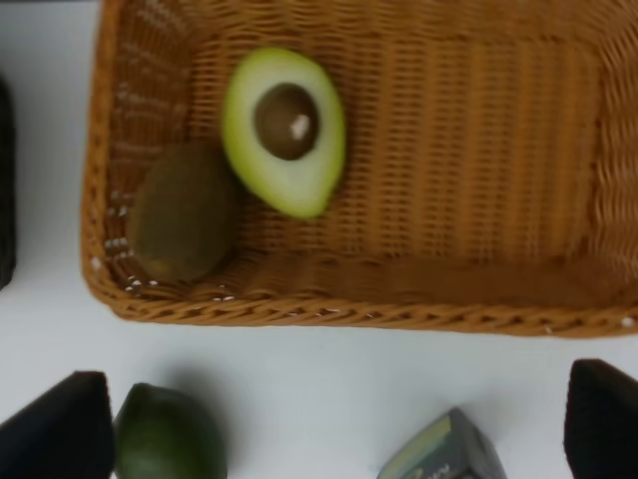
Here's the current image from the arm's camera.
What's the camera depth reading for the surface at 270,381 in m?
0.368
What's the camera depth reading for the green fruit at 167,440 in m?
0.302
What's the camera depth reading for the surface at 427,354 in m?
0.357
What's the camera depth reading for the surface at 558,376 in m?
0.348
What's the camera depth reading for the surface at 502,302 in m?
0.281
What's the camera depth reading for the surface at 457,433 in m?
0.314
